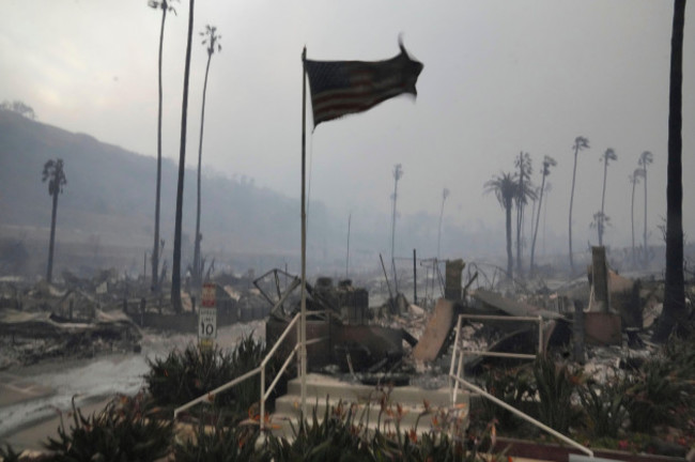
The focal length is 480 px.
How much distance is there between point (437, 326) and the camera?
10.0 meters

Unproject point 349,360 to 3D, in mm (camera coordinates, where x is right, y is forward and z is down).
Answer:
(27, 8273, 2224)

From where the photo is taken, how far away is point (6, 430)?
25.3 ft

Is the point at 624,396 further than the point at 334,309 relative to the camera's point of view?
No

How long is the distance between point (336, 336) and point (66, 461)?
5.30 metres

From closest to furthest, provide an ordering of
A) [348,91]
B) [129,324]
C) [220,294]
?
[348,91] < [129,324] < [220,294]

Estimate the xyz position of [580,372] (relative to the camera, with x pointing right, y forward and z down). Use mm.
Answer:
(3174, 6598, 1934)

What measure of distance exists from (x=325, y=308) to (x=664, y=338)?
9130 millimetres

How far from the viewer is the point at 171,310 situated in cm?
2044

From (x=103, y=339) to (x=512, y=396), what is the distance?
11.3m

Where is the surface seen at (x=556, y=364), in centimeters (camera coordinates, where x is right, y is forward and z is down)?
(324, 748, 206)

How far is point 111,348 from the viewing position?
1338 centimetres

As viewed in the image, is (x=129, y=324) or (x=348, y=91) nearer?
(x=348, y=91)

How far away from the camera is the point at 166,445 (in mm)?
5203

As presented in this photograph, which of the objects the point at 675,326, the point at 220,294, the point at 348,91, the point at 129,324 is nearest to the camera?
the point at 348,91

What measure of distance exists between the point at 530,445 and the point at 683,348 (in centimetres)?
545

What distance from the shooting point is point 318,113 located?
6.27 meters

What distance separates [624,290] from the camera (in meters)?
14.1

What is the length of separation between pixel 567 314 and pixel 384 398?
9.10 meters

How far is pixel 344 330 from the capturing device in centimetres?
919

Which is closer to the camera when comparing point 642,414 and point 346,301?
point 642,414

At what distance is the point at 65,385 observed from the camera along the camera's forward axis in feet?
33.6

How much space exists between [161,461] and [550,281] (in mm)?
34218
